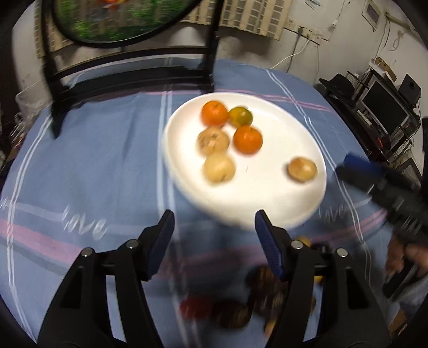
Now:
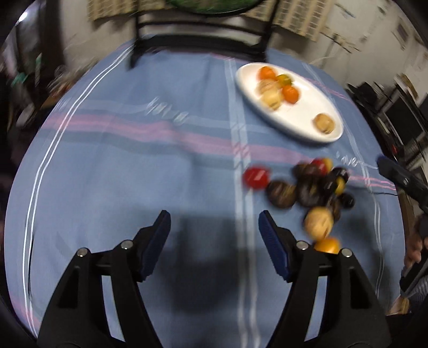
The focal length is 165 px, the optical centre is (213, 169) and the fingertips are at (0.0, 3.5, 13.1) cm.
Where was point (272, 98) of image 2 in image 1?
[218, 170]
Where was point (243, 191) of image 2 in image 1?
[184, 320]
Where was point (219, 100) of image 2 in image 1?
[144, 184]
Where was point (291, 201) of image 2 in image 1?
[246, 318]
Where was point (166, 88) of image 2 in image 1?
[81, 176]
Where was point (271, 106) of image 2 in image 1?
[219, 181]
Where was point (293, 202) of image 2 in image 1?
[250, 316]
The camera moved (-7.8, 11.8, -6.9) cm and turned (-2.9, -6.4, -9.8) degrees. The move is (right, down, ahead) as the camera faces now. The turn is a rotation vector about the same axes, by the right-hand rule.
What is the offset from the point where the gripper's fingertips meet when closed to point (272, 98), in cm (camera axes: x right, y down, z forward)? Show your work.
Same point in image 1: (218, 170)
Lens distortion: too large to triangulate
Depth ≈ 25.5 cm
Right of the camera ≈ 10.2 cm
Down from the camera ≈ -12.5 cm
From the fingertips = (right, down, depth) − fingertips = (10.2, -12.5, 25.5) − (0.0, 3.5, 13.1) = (10.2, -16.0, 12.4) cm
Would closing now pinch that exact spot? no
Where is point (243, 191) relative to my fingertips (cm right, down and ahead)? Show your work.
Same point in image 1: (184, 320)
Lens distortion: too large to triangulate
Depth ≈ 19.8 cm
Right of the camera = (x − centre x) × depth / focal length = (243 − 213) × 19.8 / 165 = 3.6 cm
Down from the camera = (y − centre y) × depth / focal length = (191 − 169) × 19.8 / 165 = 2.6 cm
From the fingertips = (right, down, depth) − fingertips = (3.6, 2.6, 19.8) − (0.0, 3.5, 13.1) = (3.6, -0.9, 6.7) cm
Would closing now pinch that exact spot? no
